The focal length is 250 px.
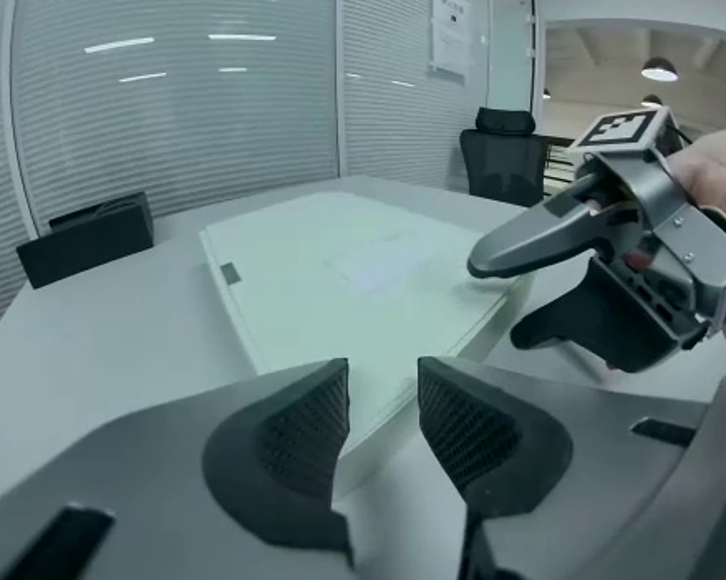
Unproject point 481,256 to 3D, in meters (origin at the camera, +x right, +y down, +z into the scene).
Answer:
(0.076, -0.020, 0.149)

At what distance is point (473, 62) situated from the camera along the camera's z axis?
0.948 meters

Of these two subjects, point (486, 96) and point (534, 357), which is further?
point (486, 96)

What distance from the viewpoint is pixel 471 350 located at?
0.478 ft

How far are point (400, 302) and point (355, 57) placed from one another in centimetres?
98.9

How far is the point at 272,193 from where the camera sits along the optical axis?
0.675m

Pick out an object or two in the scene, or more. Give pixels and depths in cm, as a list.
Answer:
- box (347,265): 20.0 cm

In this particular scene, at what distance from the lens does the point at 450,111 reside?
103.4 centimetres

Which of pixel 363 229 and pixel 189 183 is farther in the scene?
pixel 189 183

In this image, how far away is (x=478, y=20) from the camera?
81.1cm

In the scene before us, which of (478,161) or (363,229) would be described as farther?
(478,161)

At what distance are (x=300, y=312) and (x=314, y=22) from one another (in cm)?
96.5

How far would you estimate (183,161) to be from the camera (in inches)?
22.95

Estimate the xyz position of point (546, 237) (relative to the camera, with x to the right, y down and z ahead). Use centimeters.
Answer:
(10.5, -2.6, 12.1)

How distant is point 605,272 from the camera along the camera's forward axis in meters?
0.133

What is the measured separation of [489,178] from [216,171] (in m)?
1.226

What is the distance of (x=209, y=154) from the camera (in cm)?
61.5

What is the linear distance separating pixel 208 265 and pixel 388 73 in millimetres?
993
